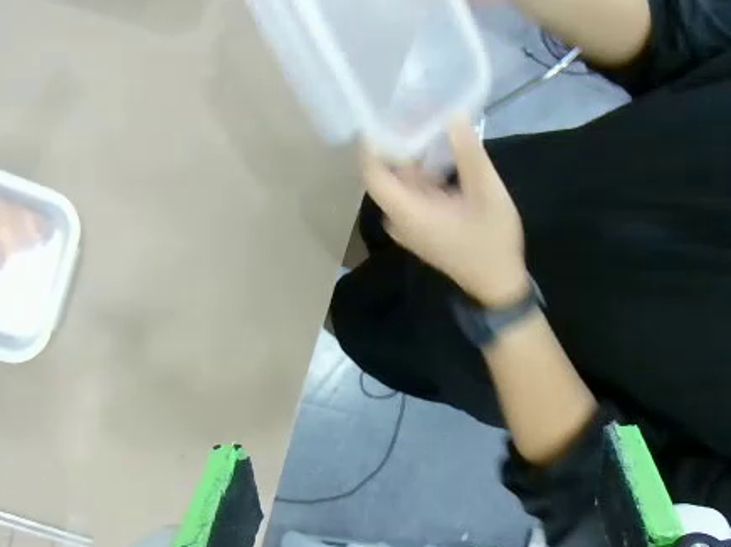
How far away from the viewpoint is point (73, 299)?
48.2 centimetres

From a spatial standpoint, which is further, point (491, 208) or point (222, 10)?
point (222, 10)

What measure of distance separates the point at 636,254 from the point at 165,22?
0.456 m

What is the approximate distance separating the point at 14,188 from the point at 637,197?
0.471 meters

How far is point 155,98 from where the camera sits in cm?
51.8

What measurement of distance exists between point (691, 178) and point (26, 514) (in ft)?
1.977

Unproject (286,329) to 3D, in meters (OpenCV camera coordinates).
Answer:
(-0.074, 0.052, 0.568)

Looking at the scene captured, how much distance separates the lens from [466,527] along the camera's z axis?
1.703 m

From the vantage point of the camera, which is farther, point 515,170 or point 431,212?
point 515,170

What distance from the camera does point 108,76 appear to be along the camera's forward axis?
499 millimetres

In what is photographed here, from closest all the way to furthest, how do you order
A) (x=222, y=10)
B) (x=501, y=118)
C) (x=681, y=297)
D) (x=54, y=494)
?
(x=681, y=297) < (x=54, y=494) < (x=222, y=10) < (x=501, y=118)

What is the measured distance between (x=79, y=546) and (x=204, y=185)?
0.344 metres

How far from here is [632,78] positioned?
493 millimetres

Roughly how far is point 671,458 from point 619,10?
1.174 feet

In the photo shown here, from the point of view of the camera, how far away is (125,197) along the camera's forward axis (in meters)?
0.505

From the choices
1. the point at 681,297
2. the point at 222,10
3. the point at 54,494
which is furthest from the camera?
the point at 222,10

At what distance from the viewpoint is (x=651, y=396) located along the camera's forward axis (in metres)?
0.398

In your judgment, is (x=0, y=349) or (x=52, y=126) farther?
(x=52, y=126)

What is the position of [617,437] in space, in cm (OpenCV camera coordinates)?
(5.4, 3.5, 12.2)

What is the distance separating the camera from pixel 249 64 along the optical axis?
55.8cm

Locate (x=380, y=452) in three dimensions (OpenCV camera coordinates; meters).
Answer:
(0.036, 0.475, 1.583)

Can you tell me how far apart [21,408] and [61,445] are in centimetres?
4.7

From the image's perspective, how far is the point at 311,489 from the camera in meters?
1.494
